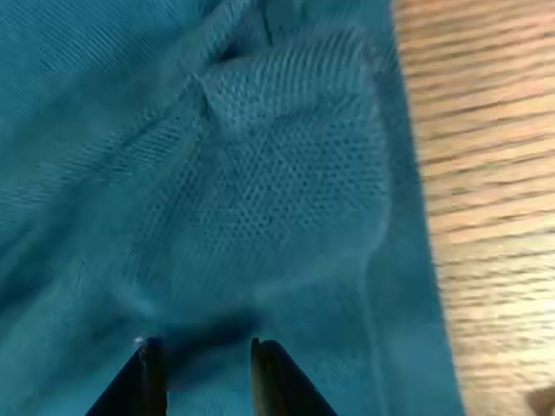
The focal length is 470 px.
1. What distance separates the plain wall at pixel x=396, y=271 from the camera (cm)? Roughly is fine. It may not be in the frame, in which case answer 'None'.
None
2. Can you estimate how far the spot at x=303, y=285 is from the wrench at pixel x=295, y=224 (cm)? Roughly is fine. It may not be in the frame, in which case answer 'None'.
None
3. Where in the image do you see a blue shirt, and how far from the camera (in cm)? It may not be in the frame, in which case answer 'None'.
x=52, y=149, 10 cm
